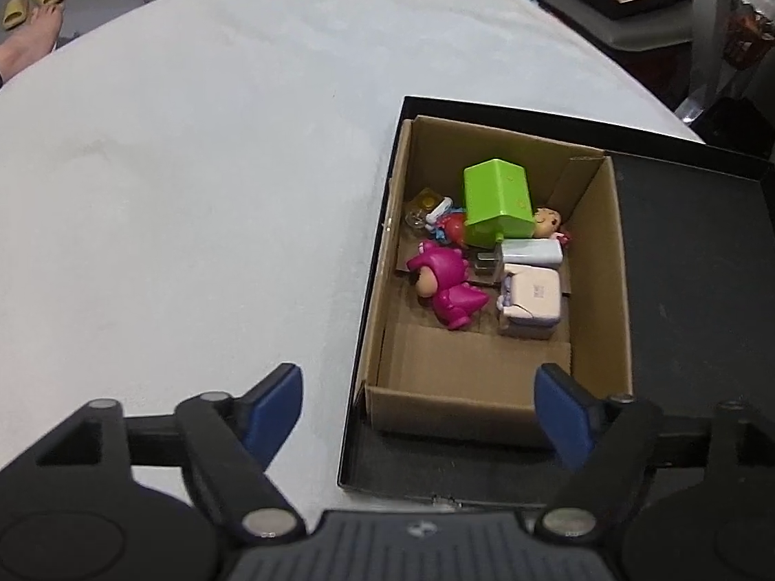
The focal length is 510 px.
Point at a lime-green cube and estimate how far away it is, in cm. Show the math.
Pixel: (495, 203)
Edges: (498, 158), (501, 242)
Size in pixels = √((501 - 498)² + (242 - 158)²) = 84 px
Actual size ≈ 6.0 cm
Distance = focal length · actual size / size in pixels = 510 · 6.0 / 84 = 36.4 cm
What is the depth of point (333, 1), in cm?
61.0
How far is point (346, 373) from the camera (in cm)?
35.6
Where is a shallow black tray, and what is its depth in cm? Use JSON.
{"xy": [701, 274], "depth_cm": 42.2}
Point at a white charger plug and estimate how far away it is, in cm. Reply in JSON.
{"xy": [529, 251], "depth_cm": 36.3}
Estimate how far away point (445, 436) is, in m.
0.329
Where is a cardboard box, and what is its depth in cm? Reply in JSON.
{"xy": [598, 288], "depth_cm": 33.5}
